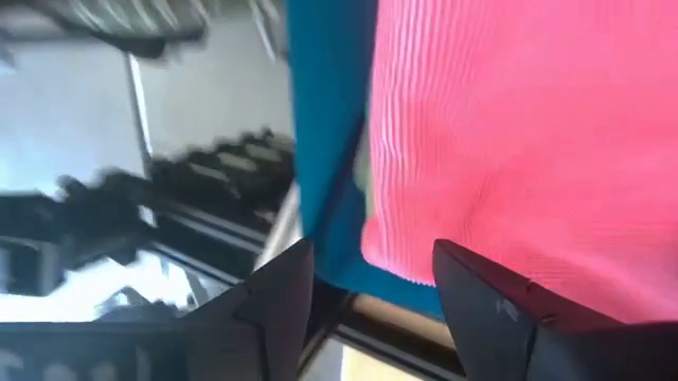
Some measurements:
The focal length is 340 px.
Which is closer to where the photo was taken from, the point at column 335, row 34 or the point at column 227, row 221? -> the point at column 335, row 34
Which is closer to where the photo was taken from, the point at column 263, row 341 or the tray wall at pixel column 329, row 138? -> the point at column 263, row 341
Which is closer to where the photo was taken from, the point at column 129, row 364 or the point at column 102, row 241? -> the point at column 129, row 364
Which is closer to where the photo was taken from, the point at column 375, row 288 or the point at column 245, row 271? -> the point at column 375, row 288
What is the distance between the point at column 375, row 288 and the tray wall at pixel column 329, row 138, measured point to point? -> 3.5 in
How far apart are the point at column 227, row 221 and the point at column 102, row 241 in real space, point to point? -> 5.1 in
